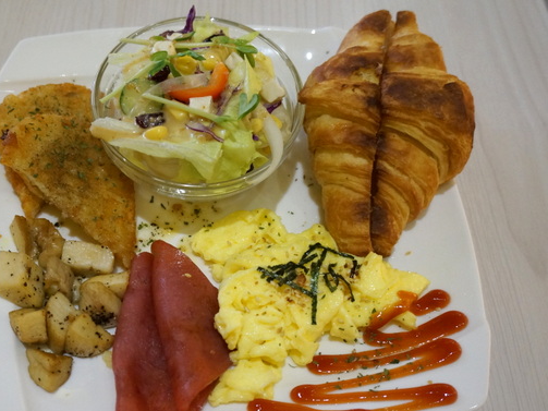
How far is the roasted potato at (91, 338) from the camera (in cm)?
31.6
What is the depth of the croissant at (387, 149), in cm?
34.9
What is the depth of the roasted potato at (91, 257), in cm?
33.5
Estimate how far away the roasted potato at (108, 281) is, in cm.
32.8
